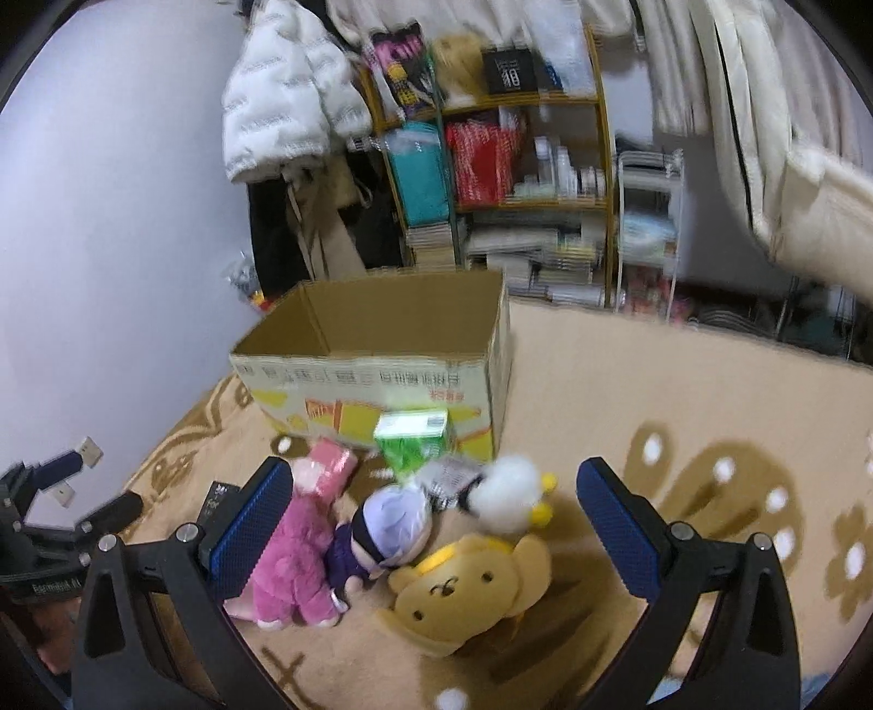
- If a loop walks image rows from top to bottom, which of the yellow bear plush located at (470, 590) or the green tissue pack does it hit last?
- the yellow bear plush
- Right or left: which direction should I push the pink plush located at (298, 557) to widen its gap from the photo's centre line?
- left
- When the yellow bear plush located at (470, 590) is spotted after the pink plush located at (298, 557) during a straight side-to-side glance across the photo, toward which side, left or right, is the glance moving?
- right
